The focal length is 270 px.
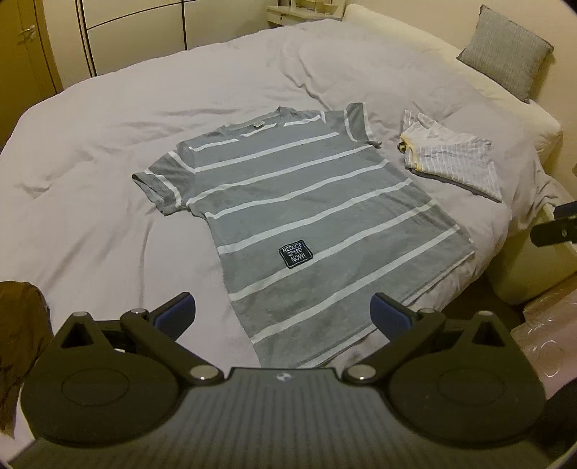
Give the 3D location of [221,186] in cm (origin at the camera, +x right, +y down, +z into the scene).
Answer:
(-13.6, -10.8, 51.7)

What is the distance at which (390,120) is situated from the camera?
0.702 meters

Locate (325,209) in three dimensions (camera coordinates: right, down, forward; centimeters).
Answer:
(6.5, -5.8, 49.8)

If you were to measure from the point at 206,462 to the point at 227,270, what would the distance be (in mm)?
381

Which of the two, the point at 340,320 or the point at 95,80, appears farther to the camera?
the point at 95,80

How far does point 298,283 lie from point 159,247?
24.2 centimetres

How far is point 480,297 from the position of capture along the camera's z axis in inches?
40.27

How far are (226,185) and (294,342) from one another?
32.9 cm

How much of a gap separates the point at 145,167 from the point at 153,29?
1724 millimetres

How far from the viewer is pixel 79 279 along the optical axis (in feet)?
1.198

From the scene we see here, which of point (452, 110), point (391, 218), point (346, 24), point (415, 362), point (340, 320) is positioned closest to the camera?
point (415, 362)

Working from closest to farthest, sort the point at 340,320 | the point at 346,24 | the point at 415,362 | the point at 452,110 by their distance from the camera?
1. the point at 415,362
2. the point at 340,320
3. the point at 452,110
4. the point at 346,24

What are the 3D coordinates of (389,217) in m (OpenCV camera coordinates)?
(0.192, -0.045, 0.499)

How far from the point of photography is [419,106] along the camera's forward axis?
0.744 metres

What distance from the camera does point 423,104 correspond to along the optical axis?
75.1 centimetres

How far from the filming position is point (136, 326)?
7.5 cm

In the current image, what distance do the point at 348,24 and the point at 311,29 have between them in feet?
0.907

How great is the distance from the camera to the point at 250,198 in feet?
1.647

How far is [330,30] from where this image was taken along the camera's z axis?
108.6 cm

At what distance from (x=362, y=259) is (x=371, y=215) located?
10.5cm

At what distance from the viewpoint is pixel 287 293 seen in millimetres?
393

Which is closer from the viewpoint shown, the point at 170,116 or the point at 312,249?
the point at 312,249

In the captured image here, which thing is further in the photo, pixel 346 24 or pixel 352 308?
pixel 346 24
